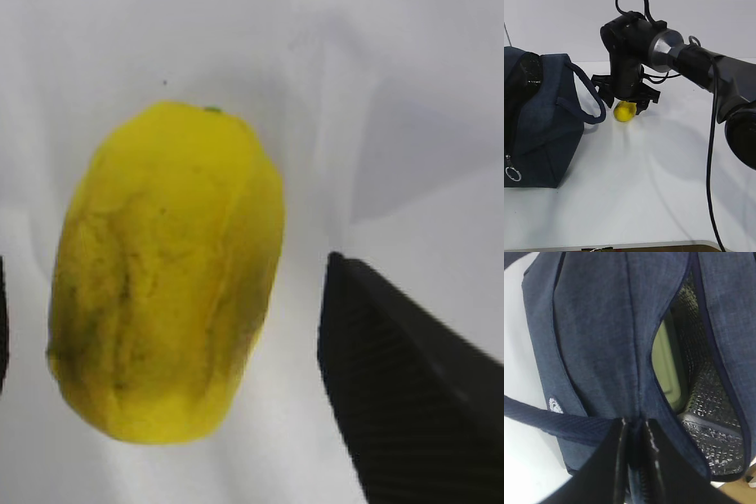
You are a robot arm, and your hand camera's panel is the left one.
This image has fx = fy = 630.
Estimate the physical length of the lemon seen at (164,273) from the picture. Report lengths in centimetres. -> 6.3 cm, roughly.
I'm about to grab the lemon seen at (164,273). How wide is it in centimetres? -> 4.2 cm wide.
